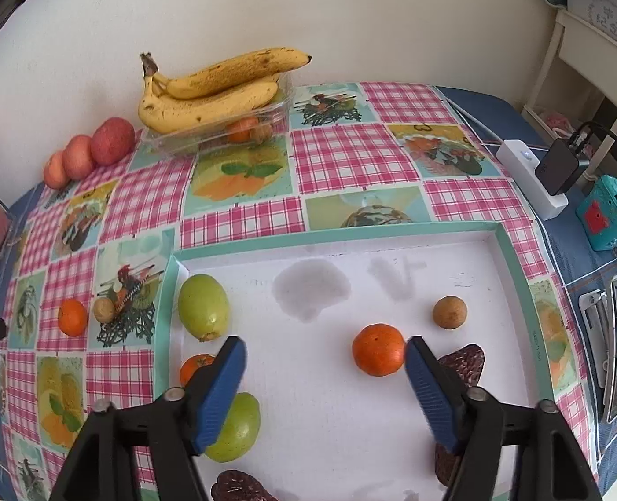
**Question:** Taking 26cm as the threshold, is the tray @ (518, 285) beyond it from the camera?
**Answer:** No

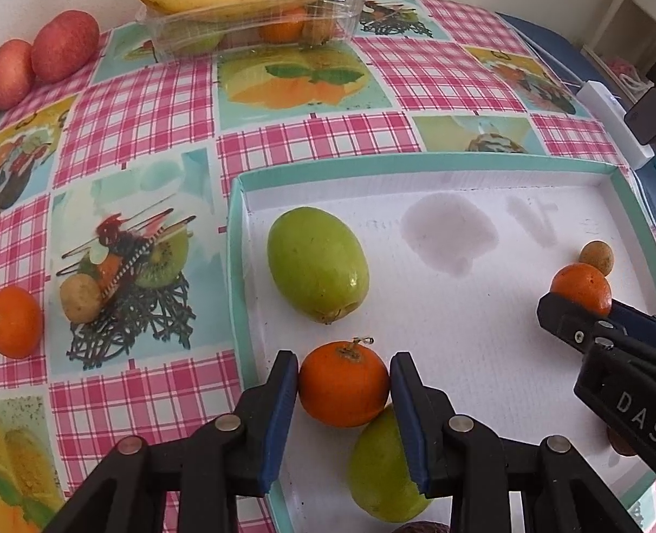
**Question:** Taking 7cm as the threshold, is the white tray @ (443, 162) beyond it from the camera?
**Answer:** Yes

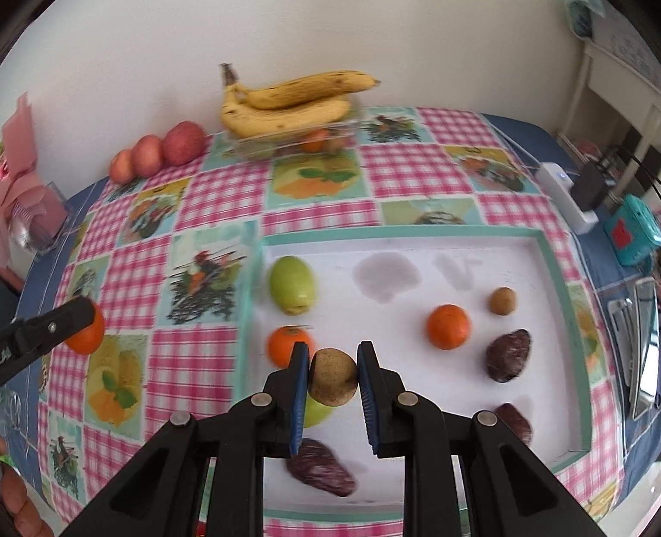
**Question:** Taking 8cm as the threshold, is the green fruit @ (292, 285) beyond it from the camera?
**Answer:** Yes

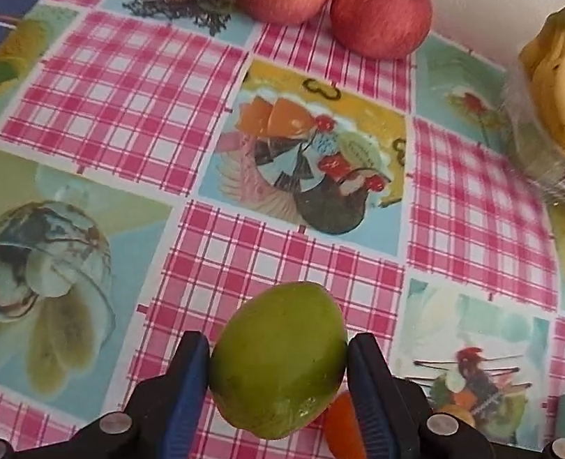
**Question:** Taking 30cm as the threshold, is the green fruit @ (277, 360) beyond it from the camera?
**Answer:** No

